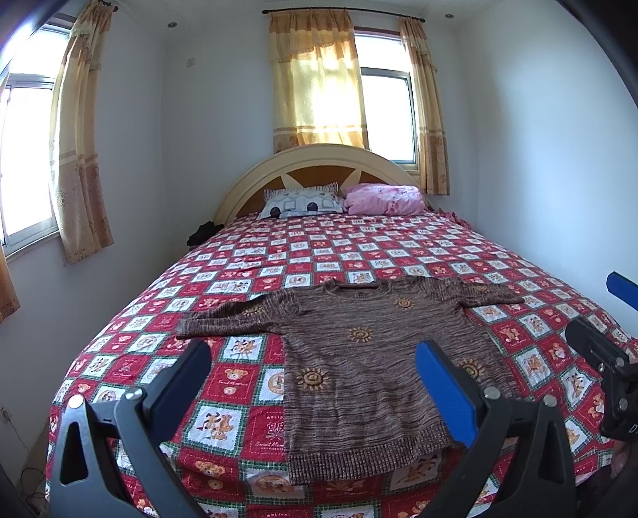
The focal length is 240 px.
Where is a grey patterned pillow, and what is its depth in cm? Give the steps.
Position in the image: (289, 204)
Opposite edges: (265, 206), (338, 199)
Size in pixels = sqrt((338 - 265)^2 + (206 - 199)^2) = 73 px
Actual size: about 53.4 cm
Depth = focal length * actual size / size in pixels = 240 * 53.4 / 73 = 175.6 cm
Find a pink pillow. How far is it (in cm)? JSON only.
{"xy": [364, 198], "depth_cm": 160.8}
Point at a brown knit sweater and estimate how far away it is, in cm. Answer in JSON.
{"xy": [359, 412], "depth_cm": 29.7}
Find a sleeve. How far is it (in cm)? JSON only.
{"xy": [264, 313], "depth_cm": 56.8}
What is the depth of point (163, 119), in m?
1.64
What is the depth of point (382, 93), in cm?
168.9
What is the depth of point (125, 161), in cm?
126.5
